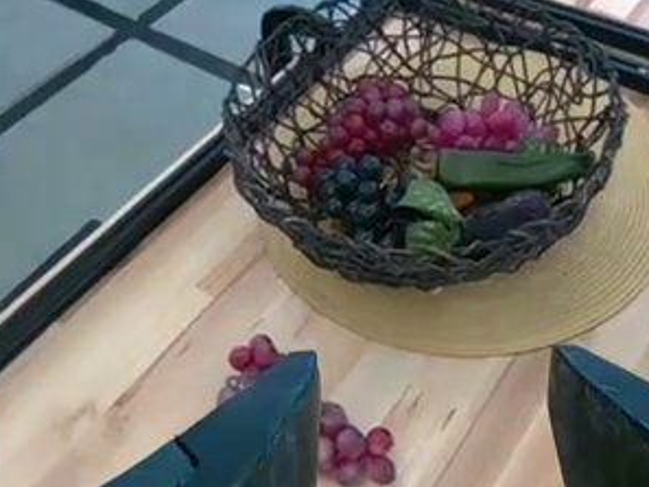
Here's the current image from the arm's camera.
How far does the spot at pixel (595,182) lie from the point of view of this shot? Answer in centimeters. Return JSON. -> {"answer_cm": 49.3}
From this vantage point, how far off is the spot at pixel (599,280)? Answer in centimeters. Return JSON. -> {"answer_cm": 55.2}
I'm trying to figure out how much farther back the spot at pixel (123,247) is than the spot at pixel (634,405). Any idea? Answer in centimeters. Return JSON. -> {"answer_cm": 53.5}
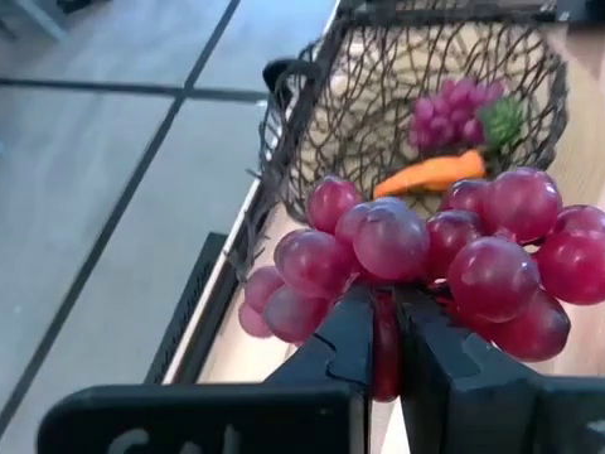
How far does the spot at pixel (493,323) lie from the point of view of this shot? Answer in centimeters. Return JSON. -> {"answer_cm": 9.7}
From this vantage point, how far off is the spot at pixel (11,370)? Answer in centimeters. Return JSON. -> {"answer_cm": 177.3}
I'm trying to figure out how much farther back the spot at pixel (168,82) is than the spot at pixel (472,140). Any idea? Answer in centimeters. Return JSON. -> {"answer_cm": 182.5}
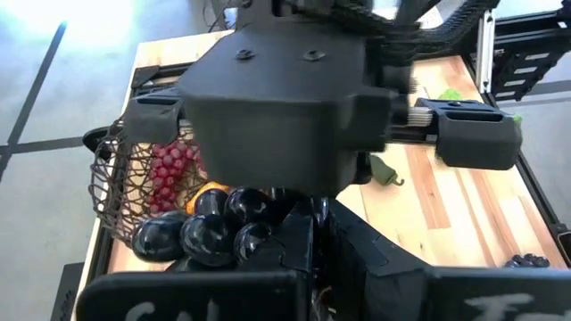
How far does the spot at pixel (53,164) lie from the point of view of this shot? Answer in centimeters. Return JSON. -> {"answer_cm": 163.6}
From this vantage point, how far off is the spot at pixel (22,85)? Answer in centimeters. Return JSON. -> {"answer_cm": 198.6}
